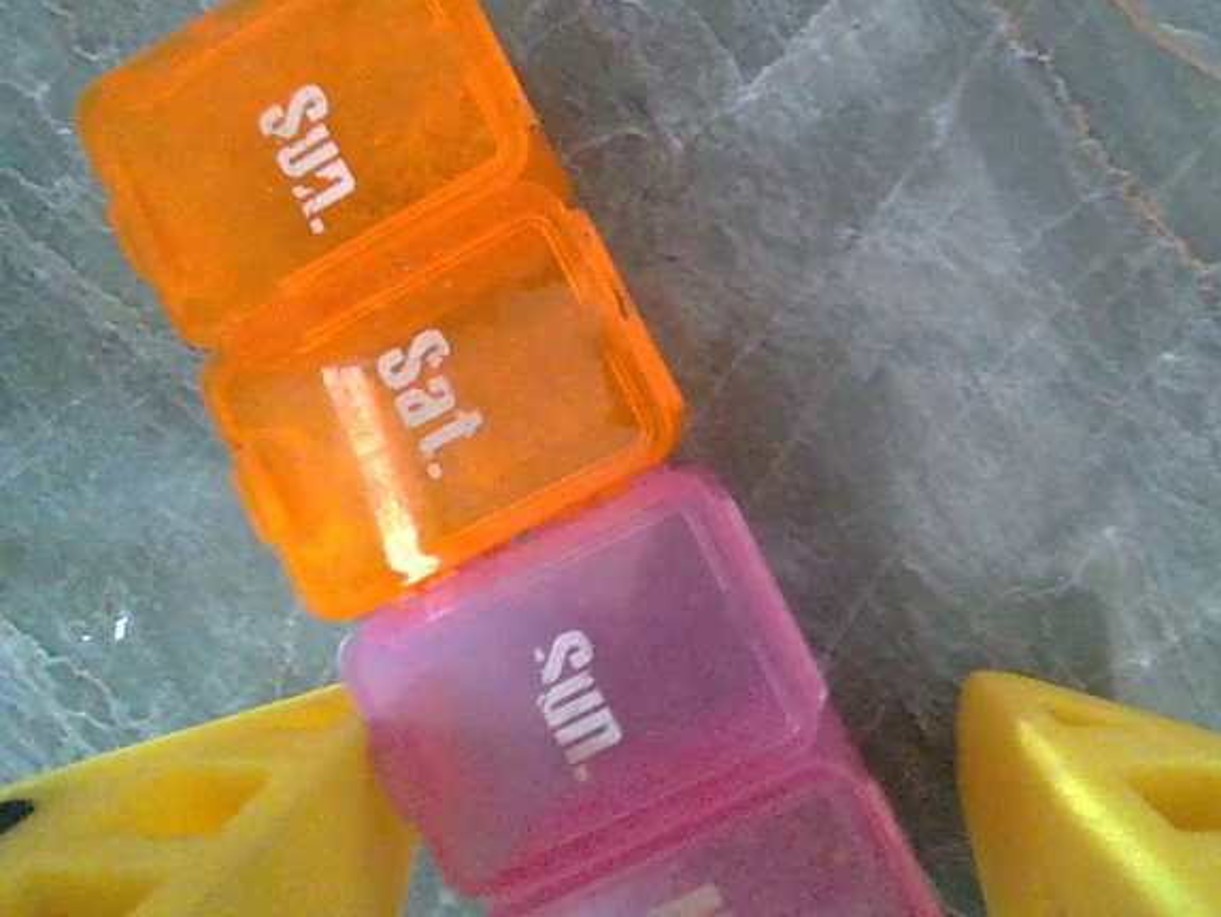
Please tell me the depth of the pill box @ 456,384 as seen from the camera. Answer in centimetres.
7.8 centimetres

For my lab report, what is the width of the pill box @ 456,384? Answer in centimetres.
4.2 centimetres

